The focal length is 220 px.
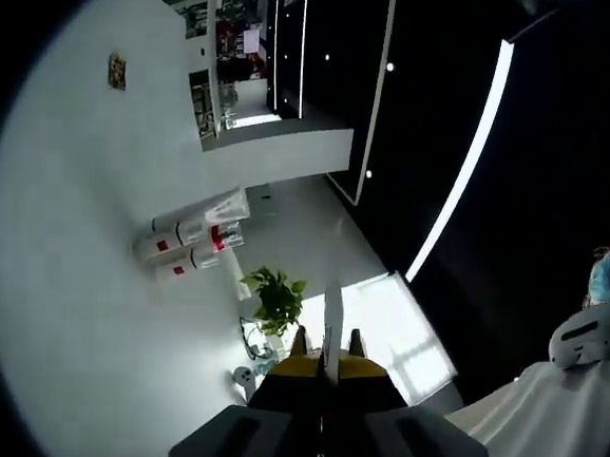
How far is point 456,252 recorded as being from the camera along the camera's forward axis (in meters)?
2.027

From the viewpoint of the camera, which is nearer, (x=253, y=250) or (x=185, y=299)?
(x=185, y=299)

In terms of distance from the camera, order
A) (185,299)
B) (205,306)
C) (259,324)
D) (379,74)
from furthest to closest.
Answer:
(379,74)
(259,324)
(205,306)
(185,299)

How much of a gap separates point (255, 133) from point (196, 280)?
2495 mm

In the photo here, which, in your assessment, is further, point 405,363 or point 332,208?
point 332,208

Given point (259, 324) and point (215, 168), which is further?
point (215, 168)

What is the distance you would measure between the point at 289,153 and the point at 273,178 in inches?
16.38

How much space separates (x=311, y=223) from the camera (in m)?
3.362

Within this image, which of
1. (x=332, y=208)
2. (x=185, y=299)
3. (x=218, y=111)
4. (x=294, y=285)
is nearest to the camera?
(x=185, y=299)

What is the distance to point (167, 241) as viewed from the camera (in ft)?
0.870

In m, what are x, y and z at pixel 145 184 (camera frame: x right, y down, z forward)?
(-0.291, -0.087, 0.323)

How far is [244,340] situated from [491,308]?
7.870 feet

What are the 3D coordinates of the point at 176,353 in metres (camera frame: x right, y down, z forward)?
(-0.213, 0.190, 0.273)

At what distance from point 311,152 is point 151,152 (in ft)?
8.842

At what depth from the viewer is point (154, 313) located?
257 mm

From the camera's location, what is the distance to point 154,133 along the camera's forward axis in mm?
377

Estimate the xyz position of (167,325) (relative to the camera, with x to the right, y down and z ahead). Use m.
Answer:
(-0.225, 0.146, 0.282)

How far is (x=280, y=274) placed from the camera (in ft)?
3.812

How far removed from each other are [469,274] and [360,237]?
1695 mm

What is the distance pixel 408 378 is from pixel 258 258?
2437mm

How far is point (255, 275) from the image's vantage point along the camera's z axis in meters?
1.158

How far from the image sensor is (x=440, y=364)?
79.98 inches

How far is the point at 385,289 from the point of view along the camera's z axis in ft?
8.931
